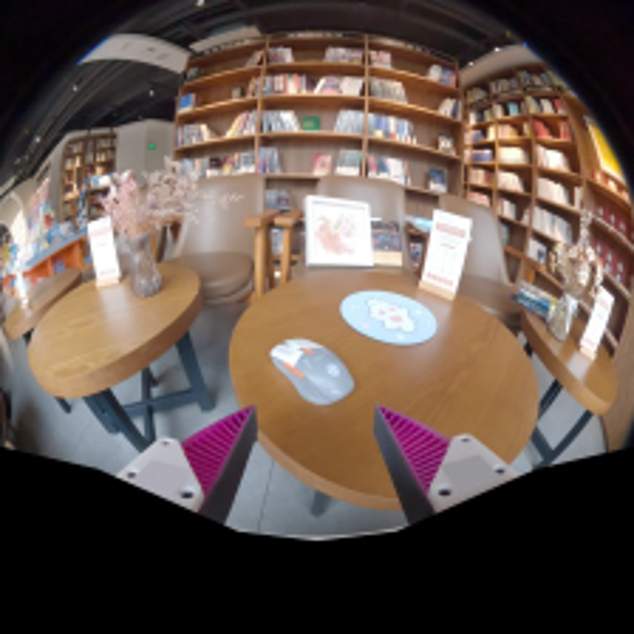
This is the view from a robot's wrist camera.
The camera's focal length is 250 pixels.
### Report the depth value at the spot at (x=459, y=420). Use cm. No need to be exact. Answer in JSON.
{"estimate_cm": 27}

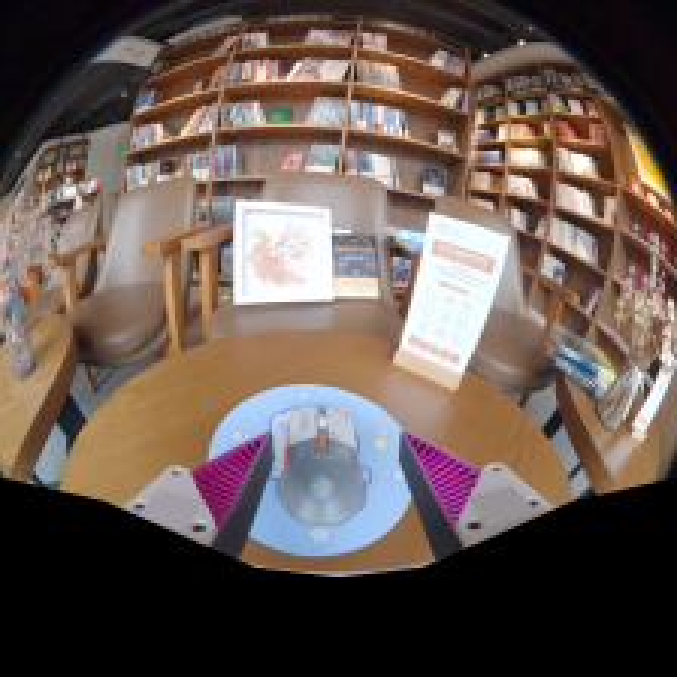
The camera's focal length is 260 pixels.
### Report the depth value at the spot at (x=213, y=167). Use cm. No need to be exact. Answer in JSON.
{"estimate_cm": 132}

